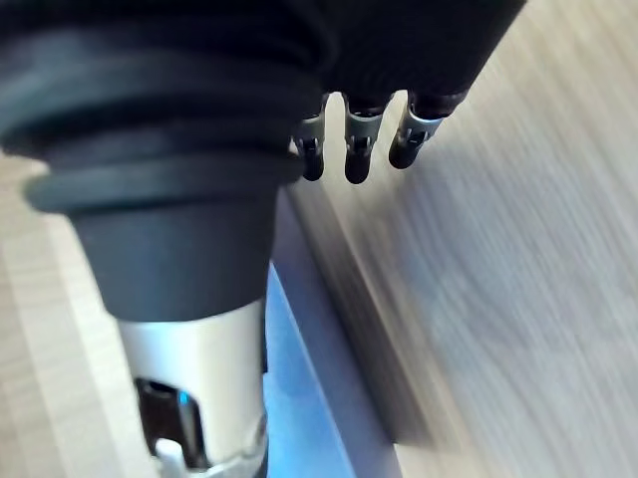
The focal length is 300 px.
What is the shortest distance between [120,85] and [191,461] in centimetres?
7.6

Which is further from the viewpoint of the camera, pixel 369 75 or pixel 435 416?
pixel 435 416

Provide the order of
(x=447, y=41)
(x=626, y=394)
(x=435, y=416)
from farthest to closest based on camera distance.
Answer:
1. (x=435, y=416)
2. (x=626, y=394)
3. (x=447, y=41)

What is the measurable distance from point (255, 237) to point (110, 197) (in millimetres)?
26

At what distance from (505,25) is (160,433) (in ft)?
0.379

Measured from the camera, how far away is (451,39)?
0.202 feet

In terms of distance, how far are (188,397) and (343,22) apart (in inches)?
3.17

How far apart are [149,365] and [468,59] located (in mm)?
98

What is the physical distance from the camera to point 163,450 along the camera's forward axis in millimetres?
68

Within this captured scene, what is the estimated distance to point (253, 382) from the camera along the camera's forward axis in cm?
7.2

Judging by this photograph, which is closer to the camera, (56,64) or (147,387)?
(56,64)

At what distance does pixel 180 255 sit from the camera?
0.056 meters

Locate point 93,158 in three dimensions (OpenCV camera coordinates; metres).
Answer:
(-0.036, -0.015, 0.049)

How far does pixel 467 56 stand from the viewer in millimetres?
66

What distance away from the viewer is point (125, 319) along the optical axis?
63 mm

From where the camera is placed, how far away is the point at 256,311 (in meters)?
0.069

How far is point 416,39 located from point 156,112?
5.2 centimetres

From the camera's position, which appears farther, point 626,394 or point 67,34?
point 626,394

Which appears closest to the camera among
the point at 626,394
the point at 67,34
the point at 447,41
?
the point at 67,34

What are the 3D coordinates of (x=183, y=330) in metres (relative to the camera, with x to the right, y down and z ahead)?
(-0.026, 0.016, 0.061)

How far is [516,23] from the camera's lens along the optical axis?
0.339 ft

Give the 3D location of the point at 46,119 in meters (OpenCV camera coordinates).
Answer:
(-0.041, -0.020, 0.046)

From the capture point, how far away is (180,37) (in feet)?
0.141
